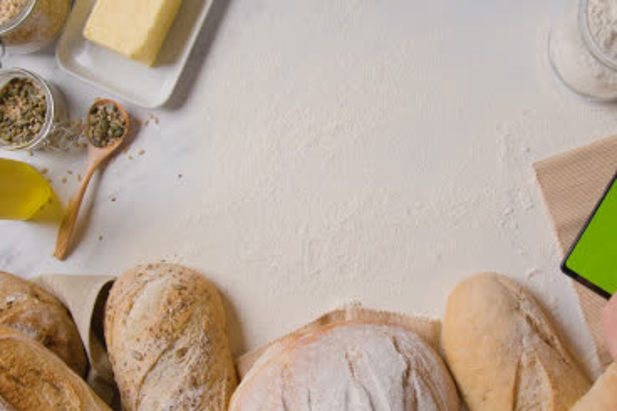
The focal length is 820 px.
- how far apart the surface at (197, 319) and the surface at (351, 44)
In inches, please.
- Straight line: 12.1in.
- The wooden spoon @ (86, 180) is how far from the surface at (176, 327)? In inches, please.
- Estimated: 7.5in.
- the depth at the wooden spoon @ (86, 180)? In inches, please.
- I'd say 32.2in.
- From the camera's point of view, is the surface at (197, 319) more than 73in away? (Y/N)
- N
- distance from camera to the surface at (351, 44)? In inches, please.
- The depth is 32.2in.
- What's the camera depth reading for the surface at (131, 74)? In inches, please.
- 32.5in.
